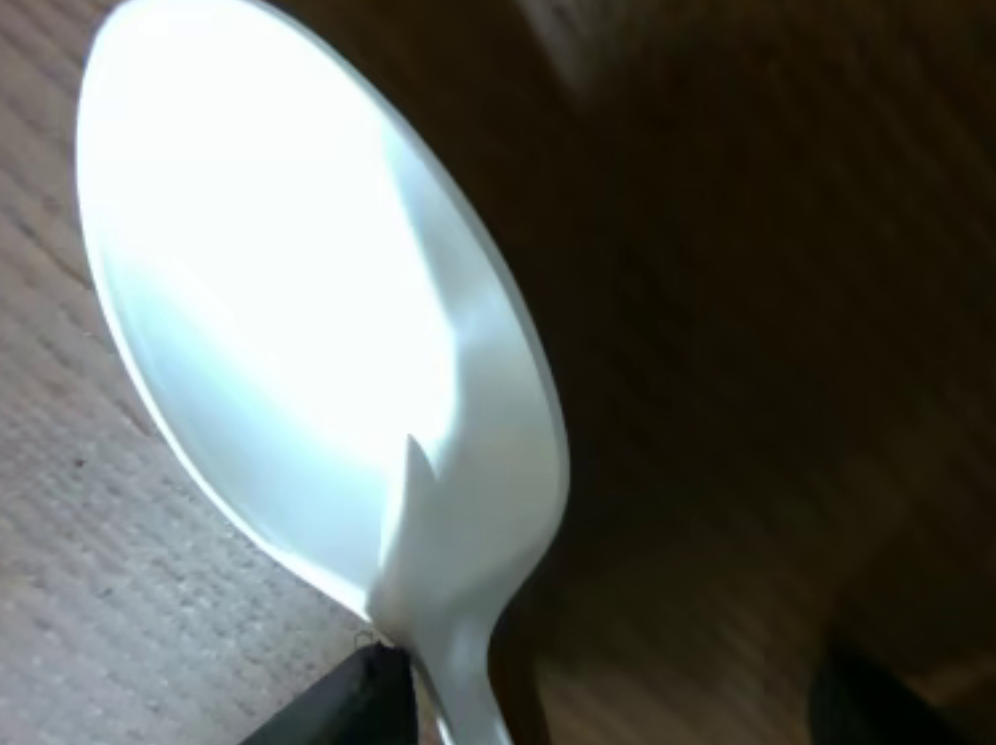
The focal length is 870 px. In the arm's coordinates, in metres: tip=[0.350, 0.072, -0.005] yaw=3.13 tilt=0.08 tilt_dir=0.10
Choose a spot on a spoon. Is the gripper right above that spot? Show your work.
Spoon: pixel (323, 331)
Spot straight below the gripper: (597, 648)
Gap right in the image ≈ -0.025 m
Gap up in the image ≈ 0.041 m
Image right, in the arm's axes = (cos(yaw), sin(yaw)) = (cos(3.13), sin(3.13)) = (-1.000, 0.012)
Image up, in the arm's axes = (-sin(yaw), cos(yaw)) = (-0.012, -1.000)
Move = gap right × image right + gap up × image up = -0.025 × (-1.000, 0.012) + 0.041 × (-0.012, -1.000) = (0.025, -0.041) m
Goal = tip + move = (0.350, 0.072) + (0.025, -0.041) = (0.375, 0.031) m
Distance to move = √(0.025² + (-0.041)²) = 0.048 m
Lined up (within 0.02 m)? 0.048 ≥ 0.02, so no
